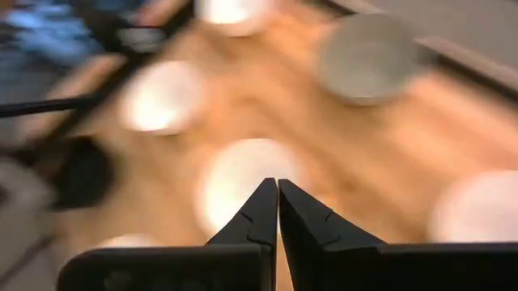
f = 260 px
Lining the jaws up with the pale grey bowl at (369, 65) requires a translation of 184 mm to the right and 24 mm up.
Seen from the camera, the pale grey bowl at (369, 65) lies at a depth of 456 mm.
